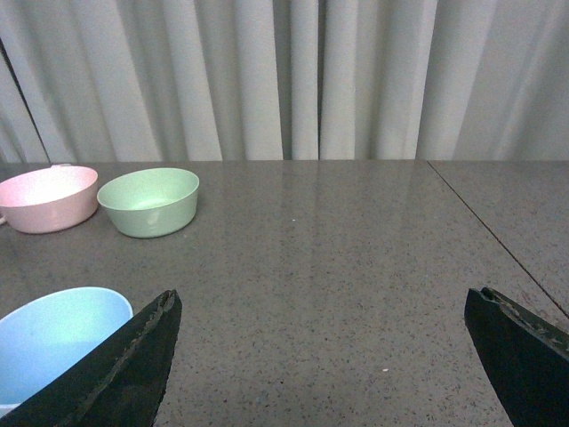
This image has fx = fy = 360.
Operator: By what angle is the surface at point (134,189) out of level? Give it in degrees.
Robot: About 73°
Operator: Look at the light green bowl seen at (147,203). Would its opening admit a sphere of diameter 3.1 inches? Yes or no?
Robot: Yes
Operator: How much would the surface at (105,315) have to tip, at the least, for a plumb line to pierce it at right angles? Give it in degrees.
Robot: About 77°
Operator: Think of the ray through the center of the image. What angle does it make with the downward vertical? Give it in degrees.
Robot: About 61°
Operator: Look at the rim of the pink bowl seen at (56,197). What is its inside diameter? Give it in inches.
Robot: About 4.3 inches
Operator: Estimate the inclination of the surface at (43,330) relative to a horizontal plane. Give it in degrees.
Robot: About 82°
